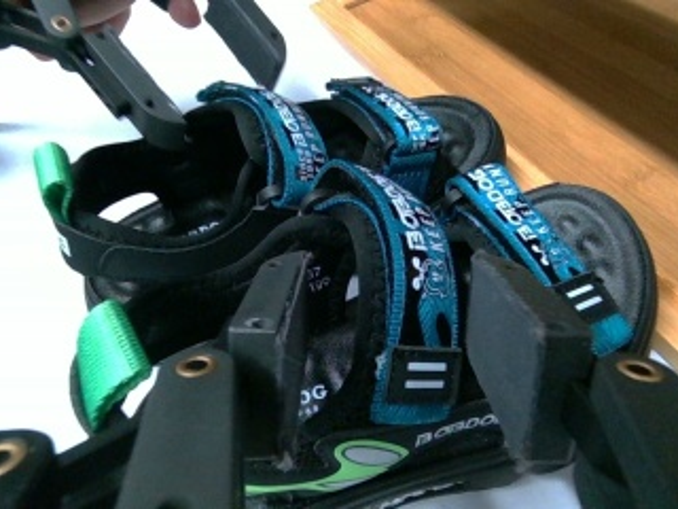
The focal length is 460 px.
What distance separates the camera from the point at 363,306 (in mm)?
111

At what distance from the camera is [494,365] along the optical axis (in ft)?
0.27

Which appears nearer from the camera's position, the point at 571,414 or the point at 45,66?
the point at 571,414

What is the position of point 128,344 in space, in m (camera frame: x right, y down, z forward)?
(-0.043, 0.019, 0.095)

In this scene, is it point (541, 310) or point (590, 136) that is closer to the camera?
point (541, 310)

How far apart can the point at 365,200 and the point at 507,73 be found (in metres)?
0.19

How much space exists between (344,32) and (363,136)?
0.17 metres

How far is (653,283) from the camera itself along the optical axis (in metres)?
0.15

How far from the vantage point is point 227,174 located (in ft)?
0.66

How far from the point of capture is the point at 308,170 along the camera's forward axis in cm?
14.4

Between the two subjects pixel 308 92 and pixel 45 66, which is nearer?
pixel 308 92

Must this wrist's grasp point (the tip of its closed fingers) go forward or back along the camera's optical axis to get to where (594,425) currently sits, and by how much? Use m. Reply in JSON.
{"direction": "back", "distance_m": 0.050}

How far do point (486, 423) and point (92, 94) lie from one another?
1.170 feet

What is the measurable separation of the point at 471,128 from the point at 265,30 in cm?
9.4

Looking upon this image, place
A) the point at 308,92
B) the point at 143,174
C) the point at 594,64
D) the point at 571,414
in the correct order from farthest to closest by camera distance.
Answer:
the point at 308,92 > the point at 594,64 > the point at 143,174 > the point at 571,414

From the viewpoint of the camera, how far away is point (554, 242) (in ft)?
0.45

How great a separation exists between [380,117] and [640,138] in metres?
0.14

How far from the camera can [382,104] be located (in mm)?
172

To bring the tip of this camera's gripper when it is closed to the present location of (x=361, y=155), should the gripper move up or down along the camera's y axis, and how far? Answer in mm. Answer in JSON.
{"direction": "up", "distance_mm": 46}

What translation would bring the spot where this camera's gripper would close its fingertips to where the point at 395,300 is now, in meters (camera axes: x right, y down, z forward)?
(0.004, 0.004, -0.004)

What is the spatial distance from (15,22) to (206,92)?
0.07 meters

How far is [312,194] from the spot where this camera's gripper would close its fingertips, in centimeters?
4.1

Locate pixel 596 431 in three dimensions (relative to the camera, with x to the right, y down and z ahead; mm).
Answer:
(35, 24, 62)

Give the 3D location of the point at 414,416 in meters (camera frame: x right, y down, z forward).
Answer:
(0.018, 0.038, 0.107)

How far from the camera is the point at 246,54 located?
185 mm

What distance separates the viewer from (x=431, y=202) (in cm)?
19.1

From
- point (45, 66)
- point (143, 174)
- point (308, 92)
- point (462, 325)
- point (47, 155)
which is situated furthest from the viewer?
point (45, 66)
